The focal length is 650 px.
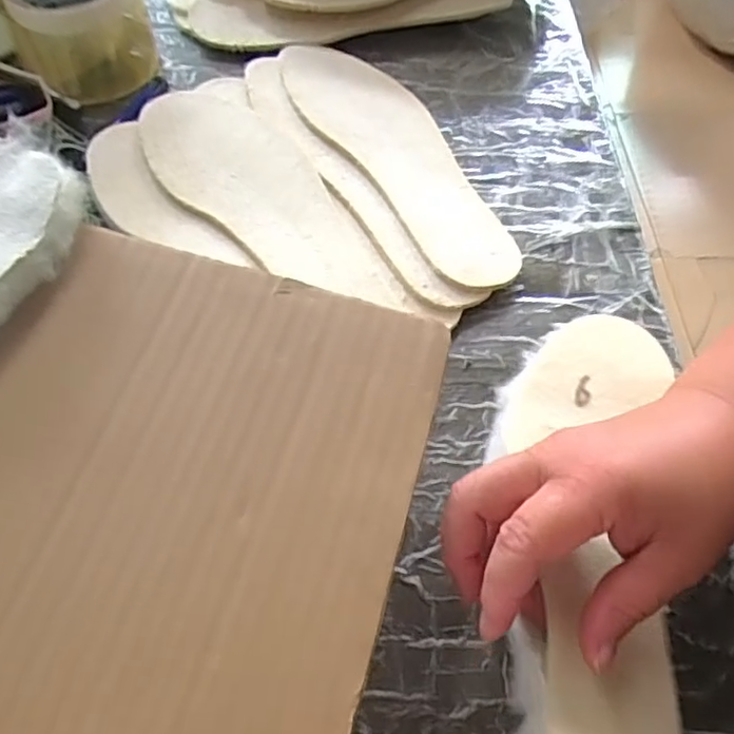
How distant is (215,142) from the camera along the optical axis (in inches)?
17.18

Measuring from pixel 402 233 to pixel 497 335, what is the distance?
0.303 feet

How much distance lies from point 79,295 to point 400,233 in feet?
0.69

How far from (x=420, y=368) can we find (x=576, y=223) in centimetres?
23.3

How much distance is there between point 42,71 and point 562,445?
451mm

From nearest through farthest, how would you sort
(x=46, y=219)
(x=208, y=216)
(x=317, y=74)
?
(x=46, y=219) → (x=208, y=216) → (x=317, y=74)

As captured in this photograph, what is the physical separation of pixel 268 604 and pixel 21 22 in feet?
1.39

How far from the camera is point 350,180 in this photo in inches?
17.58

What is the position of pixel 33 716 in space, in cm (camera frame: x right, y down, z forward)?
(-11.1, 11.6, 21.4)

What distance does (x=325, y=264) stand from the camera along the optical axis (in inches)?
16.03

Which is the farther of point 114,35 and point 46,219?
point 114,35

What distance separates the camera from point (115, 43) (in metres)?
0.46

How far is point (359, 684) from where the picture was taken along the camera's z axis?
226 mm

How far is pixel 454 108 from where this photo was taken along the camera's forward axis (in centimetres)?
51.8

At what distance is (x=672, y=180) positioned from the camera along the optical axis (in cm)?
165.3

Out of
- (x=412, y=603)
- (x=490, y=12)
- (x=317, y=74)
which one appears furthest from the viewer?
(x=490, y=12)

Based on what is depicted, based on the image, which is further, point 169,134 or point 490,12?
point 490,12

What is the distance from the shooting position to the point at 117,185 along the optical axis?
42.7cm

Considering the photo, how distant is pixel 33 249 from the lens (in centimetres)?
27.3

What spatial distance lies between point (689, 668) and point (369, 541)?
0.18 metres

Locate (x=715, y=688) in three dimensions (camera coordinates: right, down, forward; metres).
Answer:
(0.163, 0.150, 0.302)

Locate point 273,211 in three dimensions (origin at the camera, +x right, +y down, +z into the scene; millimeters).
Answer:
(-60, -101, 418)

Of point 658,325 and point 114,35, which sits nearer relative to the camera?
point 658,325
